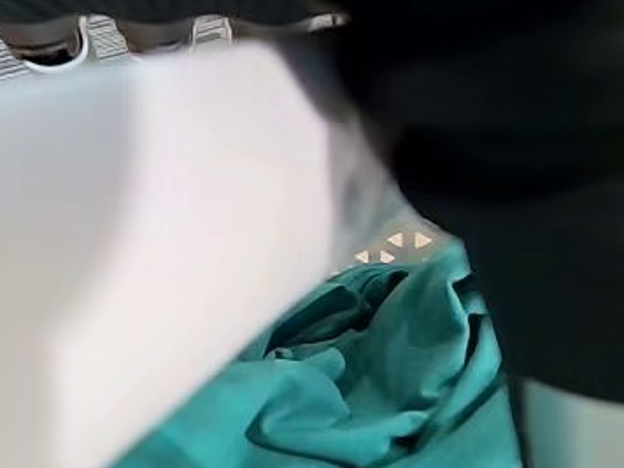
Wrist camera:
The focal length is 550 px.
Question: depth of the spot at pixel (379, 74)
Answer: The depth is 2.5 inches.

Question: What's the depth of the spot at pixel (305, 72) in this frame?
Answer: Roughly 2.9 inches from the viewpoint.

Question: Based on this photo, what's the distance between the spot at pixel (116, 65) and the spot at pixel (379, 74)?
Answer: Around 1.2 inches, point to point.

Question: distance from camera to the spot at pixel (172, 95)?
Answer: Roughly 2.4 inches from the viewpoint.

